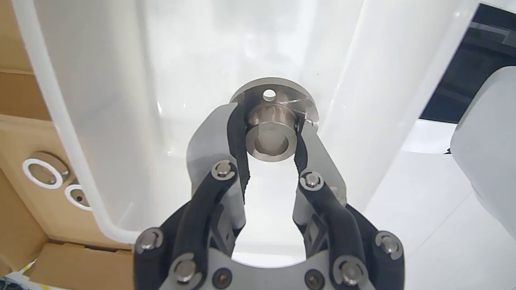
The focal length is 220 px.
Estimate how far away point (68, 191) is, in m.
0.26
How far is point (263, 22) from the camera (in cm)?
17.7
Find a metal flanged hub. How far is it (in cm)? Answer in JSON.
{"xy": [276, 104], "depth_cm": 12.5}
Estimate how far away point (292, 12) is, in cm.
17.3
